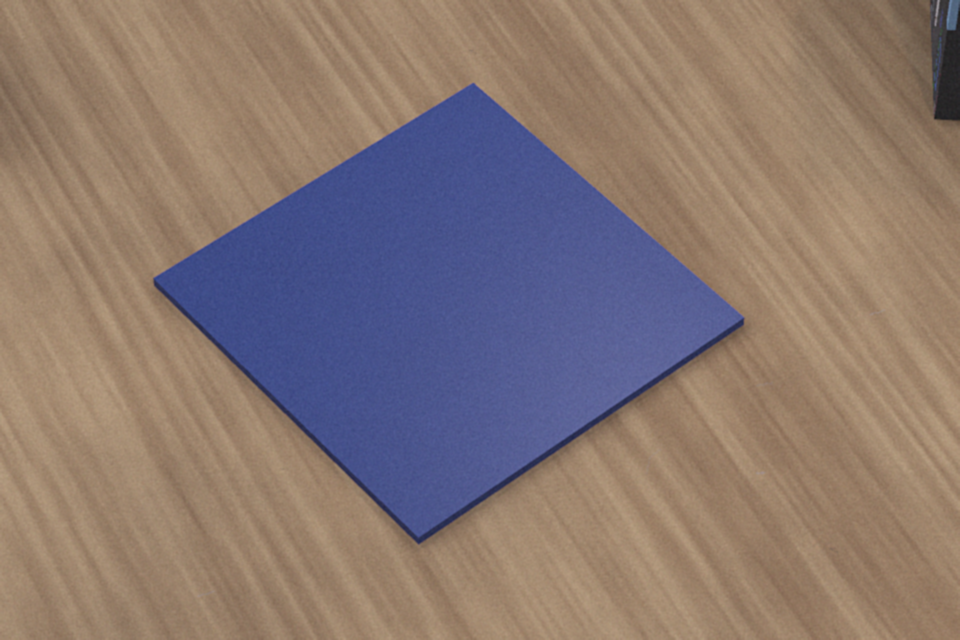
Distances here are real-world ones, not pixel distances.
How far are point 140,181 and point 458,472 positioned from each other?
0.128 meters

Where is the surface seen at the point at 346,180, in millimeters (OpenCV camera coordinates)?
(-35, -36, 895)

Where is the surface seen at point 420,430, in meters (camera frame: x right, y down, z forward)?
(-0.015, 0.027, 0.843)

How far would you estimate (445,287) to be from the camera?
2.862ft

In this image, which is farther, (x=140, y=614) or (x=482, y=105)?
(x=482, y=105)

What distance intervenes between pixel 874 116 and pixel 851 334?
7.5 centimetres

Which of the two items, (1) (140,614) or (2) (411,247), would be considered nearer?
(1) (140,614)

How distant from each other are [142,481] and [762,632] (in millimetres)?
154

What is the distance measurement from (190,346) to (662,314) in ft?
0.389

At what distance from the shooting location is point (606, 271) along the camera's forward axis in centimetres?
87.6

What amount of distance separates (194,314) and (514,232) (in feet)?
0.279

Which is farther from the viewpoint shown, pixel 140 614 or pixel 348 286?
pixel 348 286

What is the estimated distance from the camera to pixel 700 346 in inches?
33.86

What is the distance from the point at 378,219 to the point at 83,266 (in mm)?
76

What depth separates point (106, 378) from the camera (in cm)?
85.8

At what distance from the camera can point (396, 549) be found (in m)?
0.824

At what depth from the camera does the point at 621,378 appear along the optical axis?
0.854m

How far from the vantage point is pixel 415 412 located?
0.847 metres

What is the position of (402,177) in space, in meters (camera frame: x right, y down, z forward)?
(-0.020, -0.037, 0.896)

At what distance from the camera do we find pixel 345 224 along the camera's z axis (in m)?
0.886

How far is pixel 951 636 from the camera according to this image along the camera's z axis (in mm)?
808
